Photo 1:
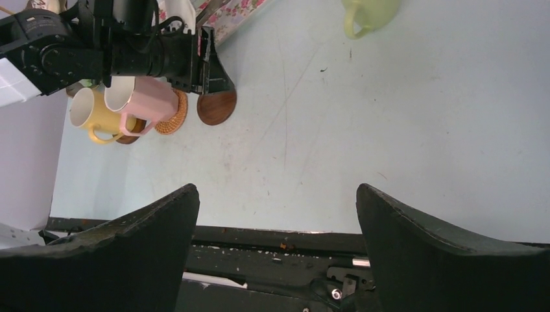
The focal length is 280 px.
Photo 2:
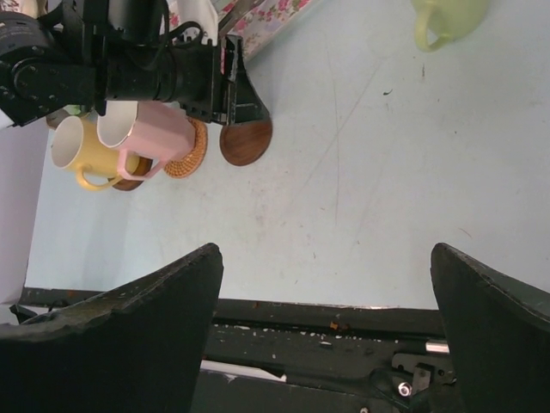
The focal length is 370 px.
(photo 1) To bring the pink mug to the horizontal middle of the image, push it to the right.
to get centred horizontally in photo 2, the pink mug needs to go right.
